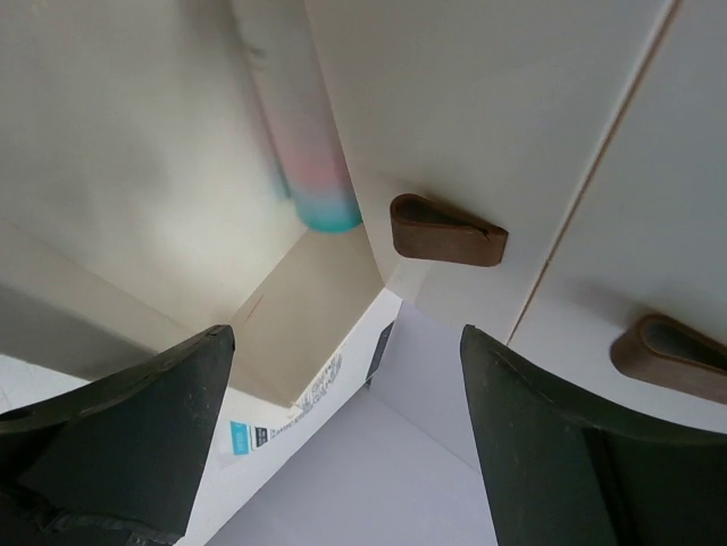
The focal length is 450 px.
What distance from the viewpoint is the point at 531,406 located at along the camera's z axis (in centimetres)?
8.1

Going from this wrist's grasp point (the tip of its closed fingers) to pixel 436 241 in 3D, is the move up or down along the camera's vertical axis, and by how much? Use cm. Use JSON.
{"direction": "up", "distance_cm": 2.9}

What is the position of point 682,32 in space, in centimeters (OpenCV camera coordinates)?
(4.6, -3.6, 6.4)

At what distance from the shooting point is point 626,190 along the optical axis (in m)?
0.09

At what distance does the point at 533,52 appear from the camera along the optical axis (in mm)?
81

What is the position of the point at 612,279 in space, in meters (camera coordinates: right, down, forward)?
(0.066, 0.000, 0.116)

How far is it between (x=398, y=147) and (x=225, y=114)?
0.341 ft

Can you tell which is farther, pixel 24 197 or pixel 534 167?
pixel 24 197

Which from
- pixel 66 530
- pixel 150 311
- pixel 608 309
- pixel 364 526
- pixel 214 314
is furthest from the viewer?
pixel 364 526

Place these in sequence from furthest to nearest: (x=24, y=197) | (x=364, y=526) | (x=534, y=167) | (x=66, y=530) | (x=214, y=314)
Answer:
(x=364, y=526), (x=214, y=314), (x=24, y=197), (x=534, y=167), (x=66, y=530)

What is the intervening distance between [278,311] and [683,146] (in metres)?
0.23

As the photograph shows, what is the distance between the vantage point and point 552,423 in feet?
0.23

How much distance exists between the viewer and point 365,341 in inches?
22.03

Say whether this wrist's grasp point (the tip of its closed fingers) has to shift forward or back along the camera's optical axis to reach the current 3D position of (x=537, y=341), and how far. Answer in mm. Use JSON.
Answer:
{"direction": "forward", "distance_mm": 24}

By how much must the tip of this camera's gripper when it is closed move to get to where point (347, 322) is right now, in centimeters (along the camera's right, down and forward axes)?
(-0.3, 0.8, 11.0)

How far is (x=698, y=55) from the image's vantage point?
6.5 cm

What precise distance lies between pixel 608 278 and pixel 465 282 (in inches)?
2.49

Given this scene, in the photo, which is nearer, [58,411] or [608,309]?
[58,411]

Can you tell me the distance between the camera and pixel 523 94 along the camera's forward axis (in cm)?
9.0

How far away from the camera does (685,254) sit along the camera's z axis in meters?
0.10

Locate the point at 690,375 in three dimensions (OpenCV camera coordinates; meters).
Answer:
(0.082, 0.024, 0.110)

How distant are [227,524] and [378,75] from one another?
1.884ft

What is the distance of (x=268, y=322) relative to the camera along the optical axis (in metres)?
0.27

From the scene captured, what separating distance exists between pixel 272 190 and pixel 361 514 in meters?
0.49

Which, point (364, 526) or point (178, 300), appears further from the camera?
point (364, 526)

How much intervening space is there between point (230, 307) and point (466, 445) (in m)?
0.49

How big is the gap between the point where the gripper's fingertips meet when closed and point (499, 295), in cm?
5.9
